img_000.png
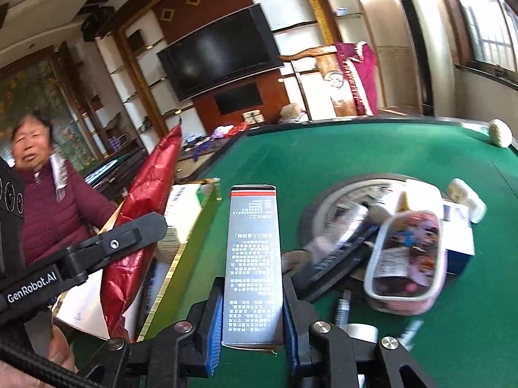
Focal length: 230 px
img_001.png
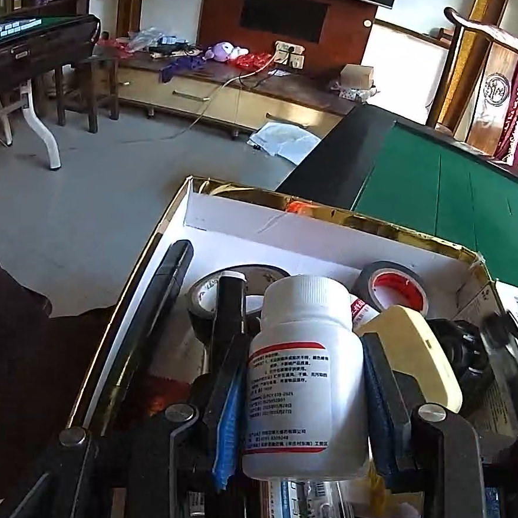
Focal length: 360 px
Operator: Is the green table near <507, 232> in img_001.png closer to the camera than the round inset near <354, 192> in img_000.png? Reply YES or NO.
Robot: NO
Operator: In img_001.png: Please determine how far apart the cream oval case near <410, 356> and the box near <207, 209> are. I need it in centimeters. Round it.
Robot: 15
